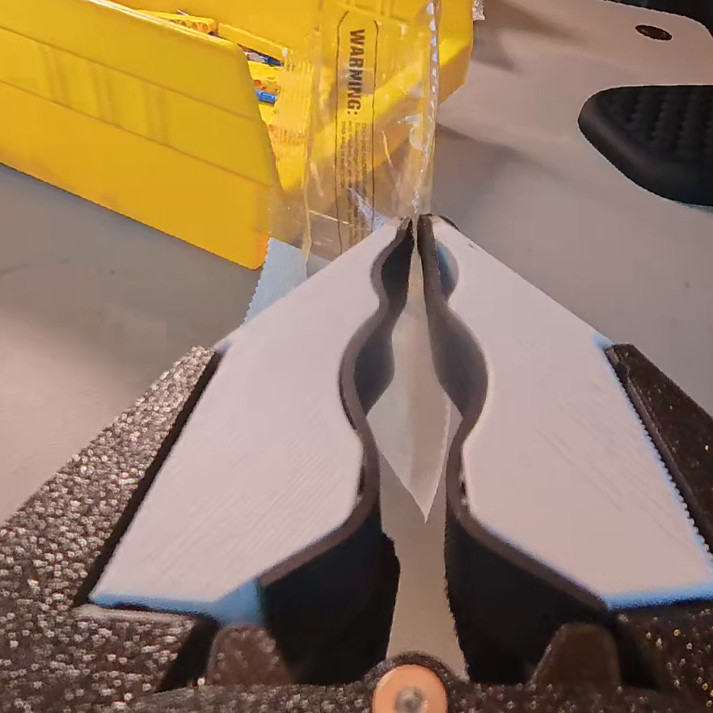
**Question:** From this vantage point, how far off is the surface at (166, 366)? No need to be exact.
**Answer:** 25 cm

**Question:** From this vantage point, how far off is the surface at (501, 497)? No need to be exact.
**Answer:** 8 cm

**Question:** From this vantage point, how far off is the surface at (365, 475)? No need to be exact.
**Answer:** 8 cm

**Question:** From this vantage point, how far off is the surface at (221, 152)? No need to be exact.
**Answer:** 24 cm

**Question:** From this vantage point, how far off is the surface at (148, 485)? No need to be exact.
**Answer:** 8 cm

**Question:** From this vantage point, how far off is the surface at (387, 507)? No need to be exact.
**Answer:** 21 cm

